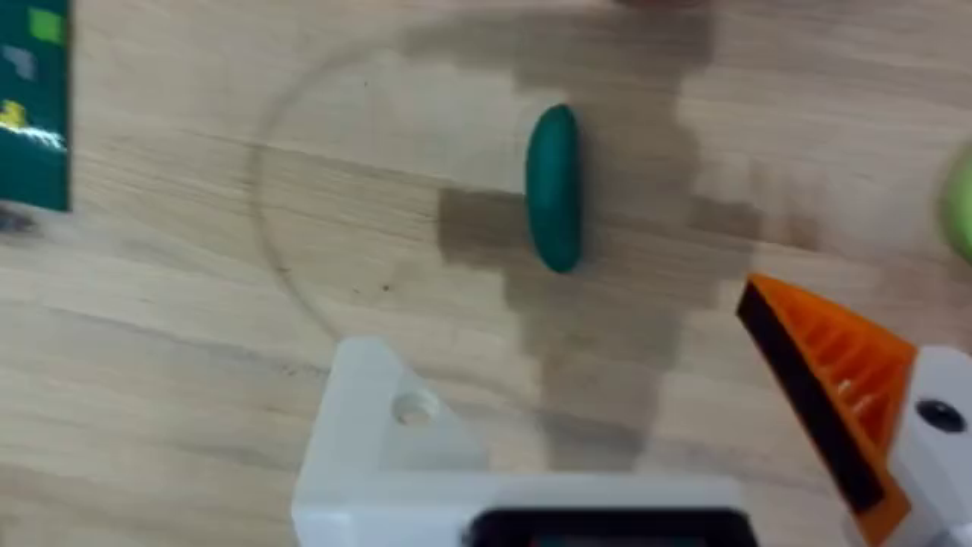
The length of the vegetable is what? approx. 8.9 cm
Do you know how wide the vegetable is? approx. 3.2 cm
